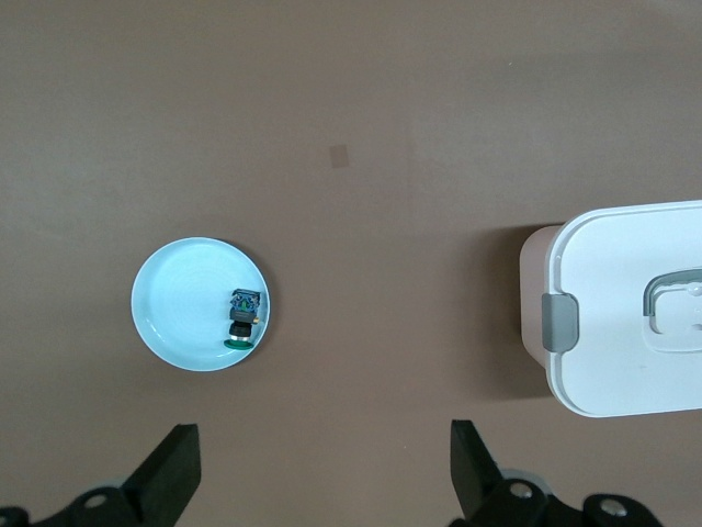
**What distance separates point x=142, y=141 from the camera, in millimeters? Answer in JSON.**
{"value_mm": 562}

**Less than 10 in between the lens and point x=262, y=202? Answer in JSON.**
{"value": false}

